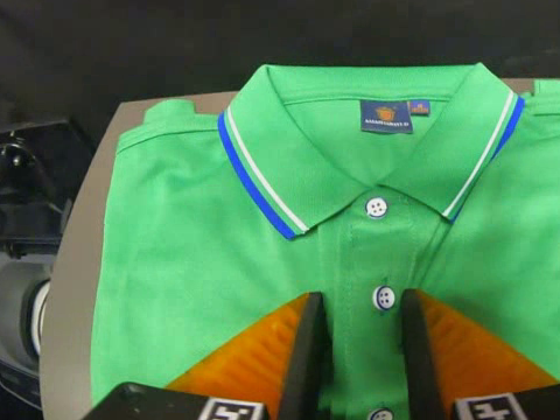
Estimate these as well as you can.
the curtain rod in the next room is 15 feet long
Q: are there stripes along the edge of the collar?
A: yes, blue and white ones
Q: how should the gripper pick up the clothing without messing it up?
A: gently, keeping it flat
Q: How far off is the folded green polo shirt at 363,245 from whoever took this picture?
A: ~0.158 m
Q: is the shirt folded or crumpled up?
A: neatly folded
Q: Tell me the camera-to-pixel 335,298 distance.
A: ~0.148 m
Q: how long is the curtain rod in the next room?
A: the curtain rod in the next room is 15 feet long.
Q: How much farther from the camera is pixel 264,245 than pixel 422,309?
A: ~0.049 m
